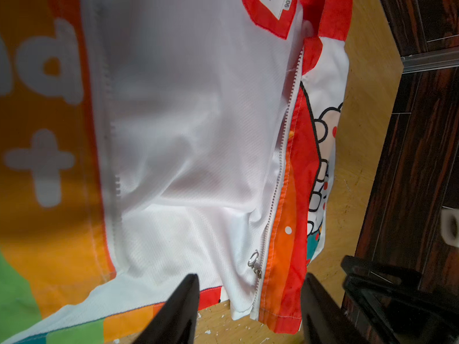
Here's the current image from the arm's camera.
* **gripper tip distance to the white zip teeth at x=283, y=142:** 16 cm
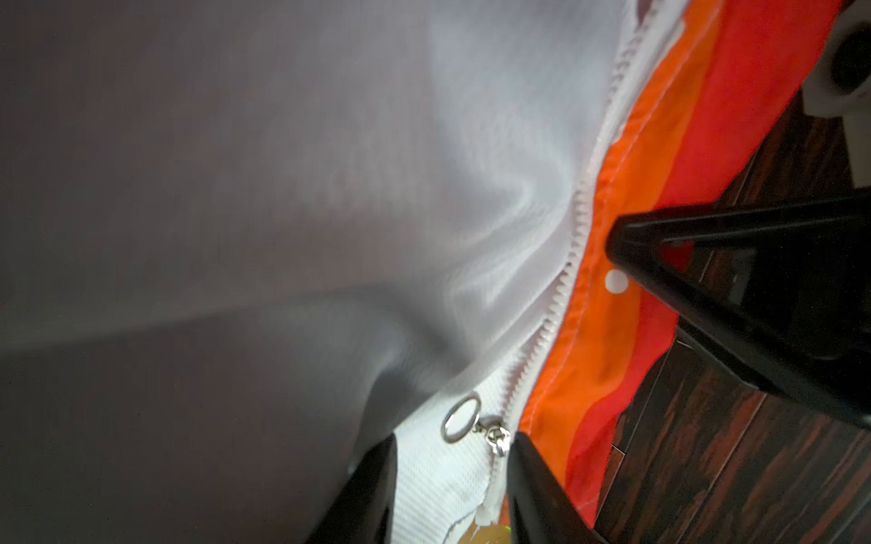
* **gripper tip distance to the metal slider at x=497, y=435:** 5 cm
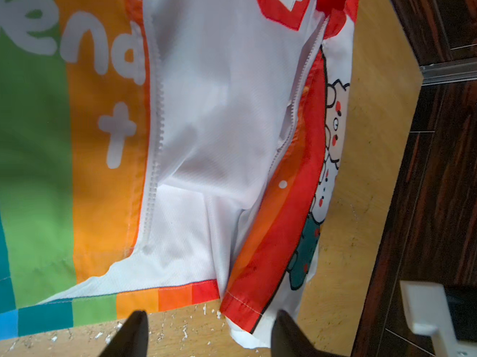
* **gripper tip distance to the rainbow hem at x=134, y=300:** 14 cm
